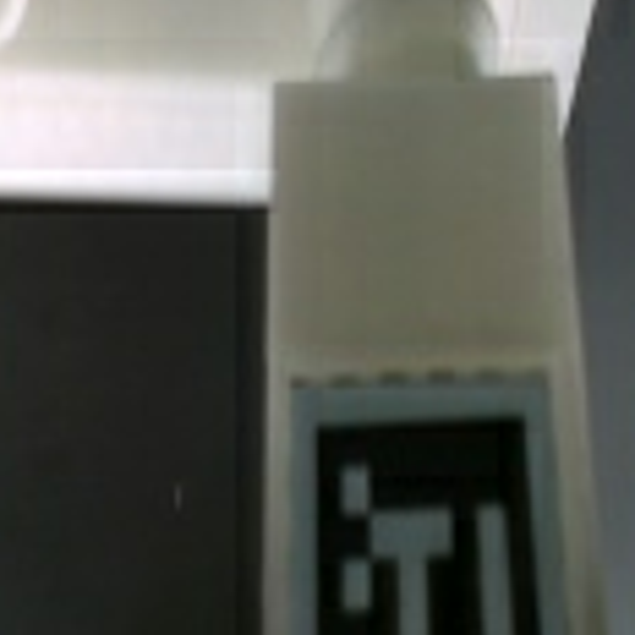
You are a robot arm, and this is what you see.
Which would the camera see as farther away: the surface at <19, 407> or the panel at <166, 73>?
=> The surface at <19, 407>.
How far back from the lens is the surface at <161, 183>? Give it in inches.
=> 9.6 in.
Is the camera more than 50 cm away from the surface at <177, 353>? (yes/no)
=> No.
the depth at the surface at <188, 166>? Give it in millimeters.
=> 242 mm.
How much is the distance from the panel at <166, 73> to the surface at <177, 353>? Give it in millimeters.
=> 105 mm.
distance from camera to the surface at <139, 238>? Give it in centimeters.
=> 29.9 cm.
